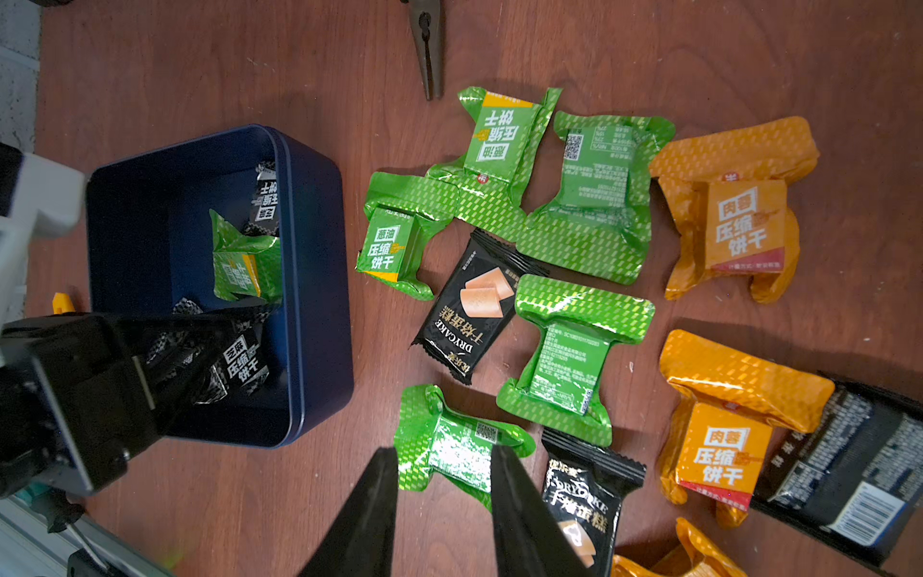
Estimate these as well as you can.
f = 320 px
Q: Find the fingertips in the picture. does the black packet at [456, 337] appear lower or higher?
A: higher
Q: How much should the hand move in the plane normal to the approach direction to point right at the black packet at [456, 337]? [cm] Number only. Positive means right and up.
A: [+0.3, -2.7]
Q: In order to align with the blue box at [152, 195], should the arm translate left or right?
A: left
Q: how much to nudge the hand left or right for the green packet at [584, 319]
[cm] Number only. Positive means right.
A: +7.4
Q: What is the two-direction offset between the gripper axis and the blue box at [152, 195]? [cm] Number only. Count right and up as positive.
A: [-26.4, +2.7]
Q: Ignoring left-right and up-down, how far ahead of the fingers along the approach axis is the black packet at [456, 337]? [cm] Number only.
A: 10.2
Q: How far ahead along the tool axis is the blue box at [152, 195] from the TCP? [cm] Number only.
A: 22.2
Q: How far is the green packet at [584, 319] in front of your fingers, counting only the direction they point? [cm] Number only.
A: 9.2
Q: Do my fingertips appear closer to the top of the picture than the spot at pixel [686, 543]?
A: yes
